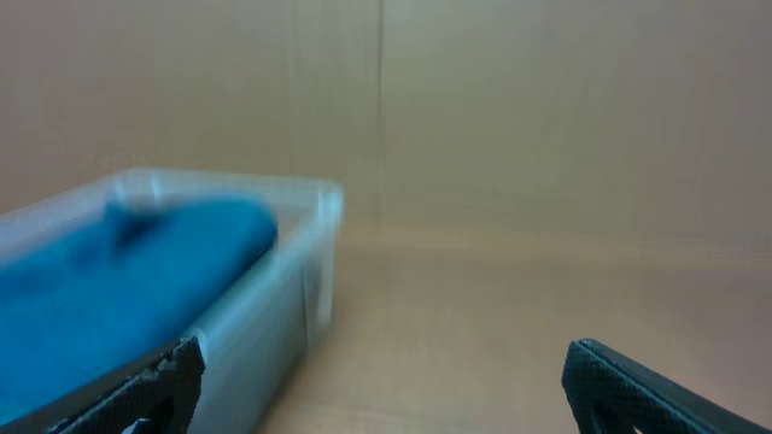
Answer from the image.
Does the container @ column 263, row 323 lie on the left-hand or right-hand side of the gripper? left
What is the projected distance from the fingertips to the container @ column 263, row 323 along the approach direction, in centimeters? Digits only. 16.0
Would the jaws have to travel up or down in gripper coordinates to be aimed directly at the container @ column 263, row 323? down
